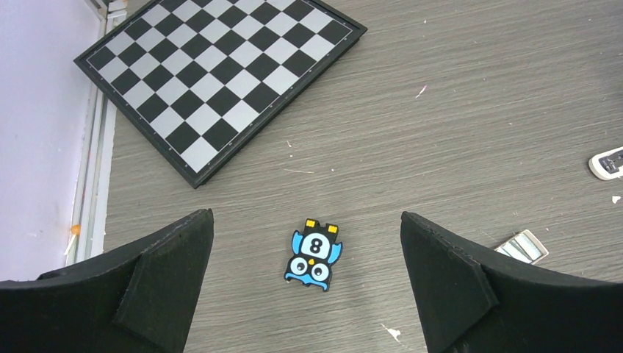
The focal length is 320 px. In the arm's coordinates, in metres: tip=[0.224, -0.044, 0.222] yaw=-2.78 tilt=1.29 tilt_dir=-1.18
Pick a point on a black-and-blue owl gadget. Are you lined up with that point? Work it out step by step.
Black-and-blue owl gadget: at (317, 250)
Where the gripper would land if lowered straight down: (328, 270)
Offset right in the picture: about -0.011 m
Offset up in the picture: about 0.021 m
Picture right, in the arm's axes = (cos(yaw), sin(yaw)) = (cos(-2.78), sin(-2.78)) = (-0.935, -0.354)
Picture up, in the arm's axes = (-sin(yaw), cos(yaw)) = (0.354, -0.935)
Move = offset right * picture right + offset up * picture up = -0.011 * (-0.935, -0.354) + 0.021 * (0.354, -0.935) = (0.018, -0.016) m
New position = tip + move = (0.224, -0.044) + (0.018, -0.016) = (0.242, -0.060) m
Length of the move = sqrt(0.018^2 + (-0.016)^2) = 0.024 m
Lined up (within 0.02 m)? 0.024 >= 0.02, so no
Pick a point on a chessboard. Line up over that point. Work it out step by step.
Chessboard: at (204, 64)
Where the gripper would land if lowered straight down: (328, 270)
Offset right in the picture: about -0.166 m
Offset up in the picture: about 0.280 m
Picture right, in the arm's axes = (cos(yaw), sin(yaw)) = (cos(-2.78), sin(-2.78)) = (-0.935, -0.354)
Picture up, in the arm's axes = (-sin(yaw), cos(yaw)) = (0.354, -0.935)
Move = offset right * picture right + offset up * picture up = -0.166 * (-0.935, -0.354) + 0.280 * (0.354, -0.935) = (0.254, -0.203) m
New position = tip + move = (0.224, -0.044) + (0.254, -0.203) = (0.478, -0.247) m
Length of the move = sqrt(0.254^2 + (-0.203)^2) = 0.325 m
Lined up before moving (within 0.02 m)? 0.325 >= 0.02, so no
